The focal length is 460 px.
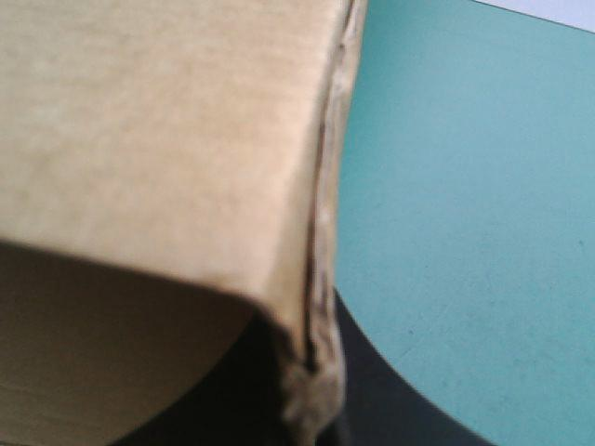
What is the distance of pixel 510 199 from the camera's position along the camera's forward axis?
25.6 cm

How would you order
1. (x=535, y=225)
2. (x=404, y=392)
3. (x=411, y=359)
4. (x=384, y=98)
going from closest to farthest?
(x=404, y=392)
(x=411, y=359)
(x=535, y=225)
(x=384, y=98)

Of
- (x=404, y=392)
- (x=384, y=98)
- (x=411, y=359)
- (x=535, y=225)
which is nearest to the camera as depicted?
(x=404, y=392)

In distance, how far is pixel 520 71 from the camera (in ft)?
1.011

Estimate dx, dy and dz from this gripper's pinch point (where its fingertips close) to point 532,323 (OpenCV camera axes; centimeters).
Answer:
(11.1, 2.6, 9.8)

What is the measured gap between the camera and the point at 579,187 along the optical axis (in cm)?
26.1

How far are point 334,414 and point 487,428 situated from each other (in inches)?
6.41

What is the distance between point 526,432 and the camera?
19.6 cm

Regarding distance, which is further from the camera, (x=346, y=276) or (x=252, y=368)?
(x=346, y=276)

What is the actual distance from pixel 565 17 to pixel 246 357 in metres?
0.363

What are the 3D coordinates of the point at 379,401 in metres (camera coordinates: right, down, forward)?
(0.013, 0.031, 0.071)

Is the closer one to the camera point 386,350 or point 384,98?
point 386,350

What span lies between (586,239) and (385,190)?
4.20 inches

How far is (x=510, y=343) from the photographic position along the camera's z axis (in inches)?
8.47

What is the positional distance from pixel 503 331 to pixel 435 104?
0.468ft

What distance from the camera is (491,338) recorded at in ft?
0.708

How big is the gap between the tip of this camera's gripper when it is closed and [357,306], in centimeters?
10.5

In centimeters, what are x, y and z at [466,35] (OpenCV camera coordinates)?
(11.9, -11.6, 32.5)

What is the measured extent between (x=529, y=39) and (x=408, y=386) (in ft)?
1.054

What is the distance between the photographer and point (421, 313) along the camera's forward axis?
8.70 inches

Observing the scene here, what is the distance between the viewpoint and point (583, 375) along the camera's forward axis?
208mm

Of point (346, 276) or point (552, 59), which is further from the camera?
point (552, 59)

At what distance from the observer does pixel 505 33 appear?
0.326 metres

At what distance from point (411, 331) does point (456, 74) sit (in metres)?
0.177

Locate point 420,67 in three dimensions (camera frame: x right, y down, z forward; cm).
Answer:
(8.3, -8.9, 30.7)

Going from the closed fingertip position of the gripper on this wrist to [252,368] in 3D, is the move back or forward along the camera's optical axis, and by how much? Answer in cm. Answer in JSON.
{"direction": "back", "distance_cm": 4.1}

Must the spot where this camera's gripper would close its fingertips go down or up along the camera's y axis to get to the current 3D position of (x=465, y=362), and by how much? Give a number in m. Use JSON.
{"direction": "down", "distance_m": 0.041}
